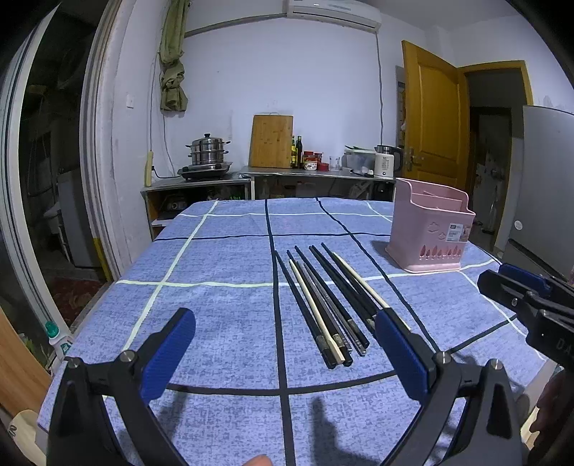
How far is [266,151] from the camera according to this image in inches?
62.92

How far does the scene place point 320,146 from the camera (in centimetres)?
166.2

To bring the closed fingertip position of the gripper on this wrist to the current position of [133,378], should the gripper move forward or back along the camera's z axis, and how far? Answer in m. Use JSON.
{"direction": "back", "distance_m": 0.079}

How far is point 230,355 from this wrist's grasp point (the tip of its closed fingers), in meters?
0.10

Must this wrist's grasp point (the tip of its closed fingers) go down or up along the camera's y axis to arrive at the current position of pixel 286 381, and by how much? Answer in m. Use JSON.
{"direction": "down", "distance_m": 0.080}

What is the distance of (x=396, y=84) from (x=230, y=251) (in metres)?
2.16

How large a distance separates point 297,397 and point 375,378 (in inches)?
2.82

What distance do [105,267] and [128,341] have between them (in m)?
1.34

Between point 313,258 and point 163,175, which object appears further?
point 163,175

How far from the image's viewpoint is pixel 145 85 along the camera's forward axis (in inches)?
37.76

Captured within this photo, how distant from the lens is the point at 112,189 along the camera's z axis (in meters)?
0.91

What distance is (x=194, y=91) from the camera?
1.36m

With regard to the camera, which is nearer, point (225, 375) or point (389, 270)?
point (225, 375)

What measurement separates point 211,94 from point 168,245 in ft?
5.33

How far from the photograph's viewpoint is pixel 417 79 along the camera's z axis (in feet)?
3.64

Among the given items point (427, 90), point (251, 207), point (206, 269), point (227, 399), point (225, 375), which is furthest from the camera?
point (427, 90)

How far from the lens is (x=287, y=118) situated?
1510 mm

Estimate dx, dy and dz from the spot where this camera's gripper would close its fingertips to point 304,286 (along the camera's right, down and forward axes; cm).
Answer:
(2.8, 1.7, 15.2)

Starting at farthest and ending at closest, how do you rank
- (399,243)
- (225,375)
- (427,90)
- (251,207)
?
(427,90) > (251,207) > (399,243) > (225,375)

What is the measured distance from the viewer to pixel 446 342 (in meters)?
0.18

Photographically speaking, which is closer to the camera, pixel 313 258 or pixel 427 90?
pixel 313 258

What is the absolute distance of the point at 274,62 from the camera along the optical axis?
1.33 meters

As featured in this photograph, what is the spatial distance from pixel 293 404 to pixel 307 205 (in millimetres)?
574

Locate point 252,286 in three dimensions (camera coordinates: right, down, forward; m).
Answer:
(-0.040, 0.053, 0.284)

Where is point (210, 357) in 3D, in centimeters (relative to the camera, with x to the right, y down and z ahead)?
(-6.8, 10.3, 17.8)

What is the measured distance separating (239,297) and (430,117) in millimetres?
1926

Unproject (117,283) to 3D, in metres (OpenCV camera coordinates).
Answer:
(-0.250, 0.057, 0.261)
